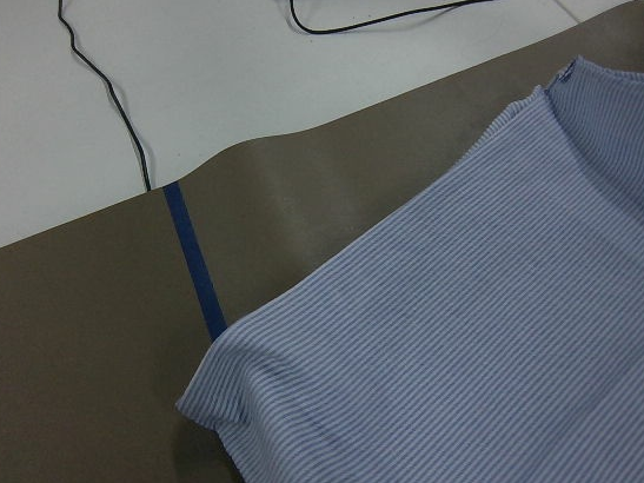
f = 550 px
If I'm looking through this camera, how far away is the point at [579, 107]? 31.3 cm
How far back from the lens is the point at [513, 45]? 53.0 cm
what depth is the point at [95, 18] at 62.5 cm
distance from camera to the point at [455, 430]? 24.7 cm
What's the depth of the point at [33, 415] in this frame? 28.4 cm
